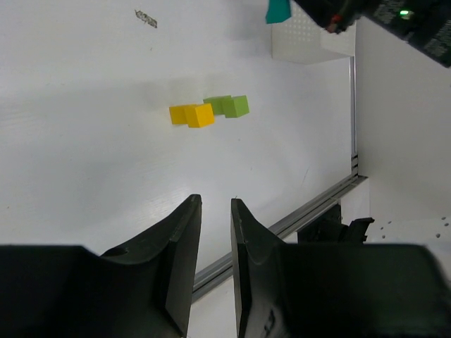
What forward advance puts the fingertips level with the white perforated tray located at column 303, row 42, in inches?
The approach-axis offset between the TCP and the white perforated tray located at column 303, row 42 is 14.8 inches.
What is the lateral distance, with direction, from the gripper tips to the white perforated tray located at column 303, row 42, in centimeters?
In the left-right direction, the white perforated tray located at column 303, row 42 is displaced from the claw by 13.3 centimeters to the right.
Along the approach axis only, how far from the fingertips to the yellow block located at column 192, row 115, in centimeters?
Looking down the gripper's axis, the fingertips are behind the yellow block located at column 192, row 115 by 18.8 centimeters.
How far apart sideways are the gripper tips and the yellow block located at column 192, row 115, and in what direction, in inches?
The lateral move that lines the hand up with the yellow block located at column 192, row 115 is 1.5 inches to the left.
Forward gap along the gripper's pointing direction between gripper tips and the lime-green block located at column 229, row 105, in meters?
The approach depth from the fingertips to the lime-green block located at column 229, row 105 is about 0.228 meters.
